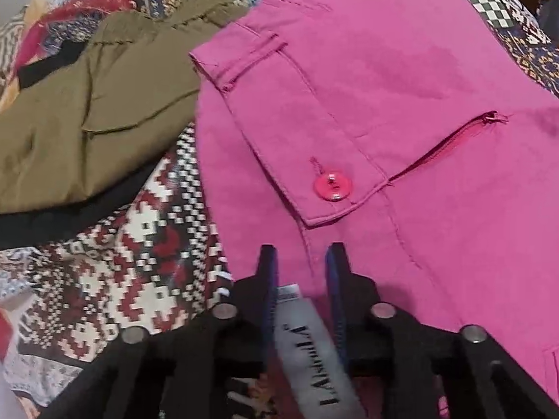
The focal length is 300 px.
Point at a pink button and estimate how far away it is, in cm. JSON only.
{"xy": [332, 184], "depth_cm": 12.6}
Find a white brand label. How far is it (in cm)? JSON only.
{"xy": [321, 373], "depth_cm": 8.2}
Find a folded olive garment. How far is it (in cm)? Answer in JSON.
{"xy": [74, 137], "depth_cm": 19.7}
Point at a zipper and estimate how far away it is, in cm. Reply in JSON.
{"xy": [461, 137], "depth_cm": 14.2}
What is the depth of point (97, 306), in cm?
18.0
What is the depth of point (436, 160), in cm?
13.7
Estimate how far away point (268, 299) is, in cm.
8.6
